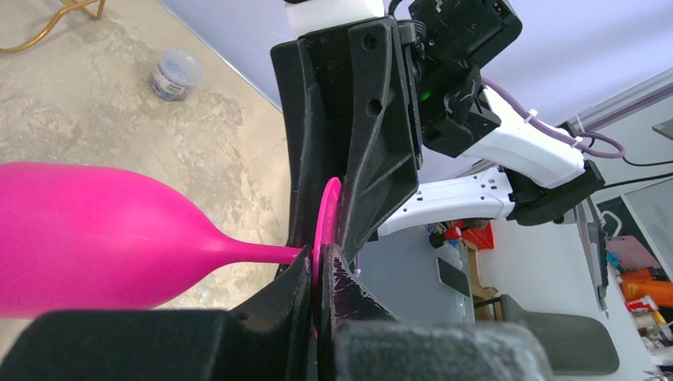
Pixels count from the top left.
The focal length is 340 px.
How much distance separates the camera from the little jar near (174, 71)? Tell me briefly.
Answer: The little jar near (174, 71) has a depth from the camera of 48.2 centimetres.
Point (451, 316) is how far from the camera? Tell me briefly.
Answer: In camera coordinates, point (451, 316) has a depth of 81.9 centimetres.
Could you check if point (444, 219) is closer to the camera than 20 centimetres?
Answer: Nope
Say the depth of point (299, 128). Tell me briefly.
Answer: Point (299, 128) sits 19.2 centimetres from the camera.
